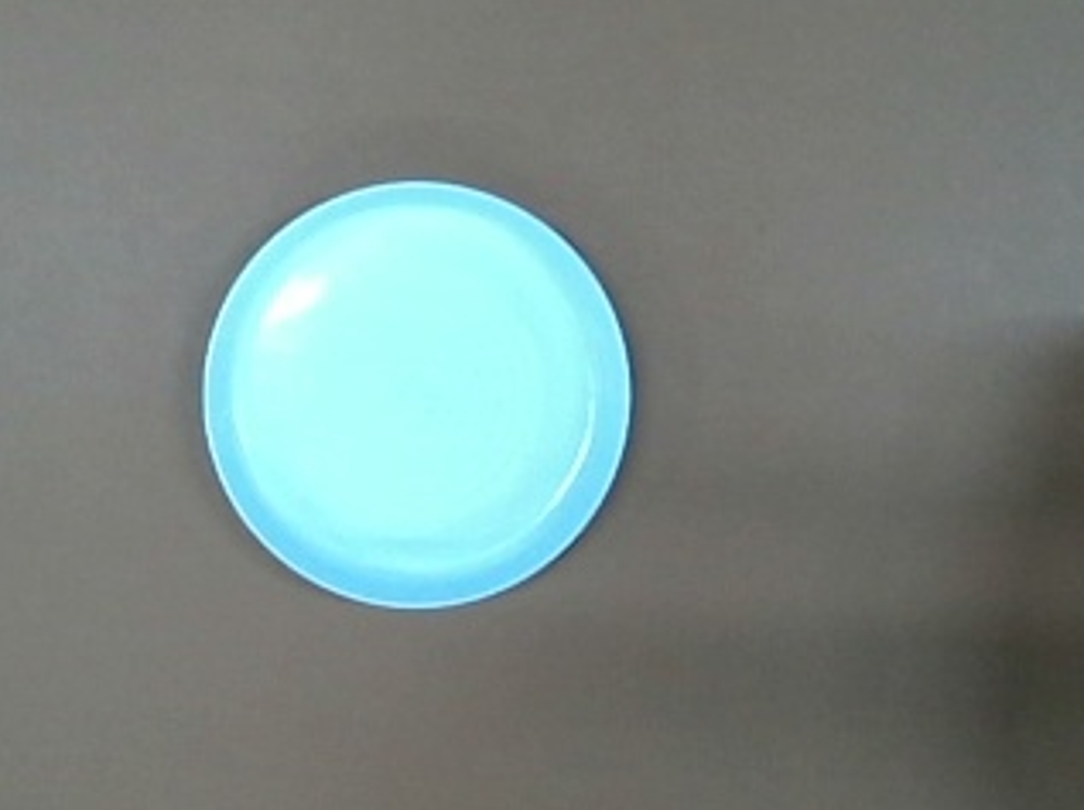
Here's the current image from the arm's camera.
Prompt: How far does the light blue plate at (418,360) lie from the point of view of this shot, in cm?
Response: 58.9 centimeters.

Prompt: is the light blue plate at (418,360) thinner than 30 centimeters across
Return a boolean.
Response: True

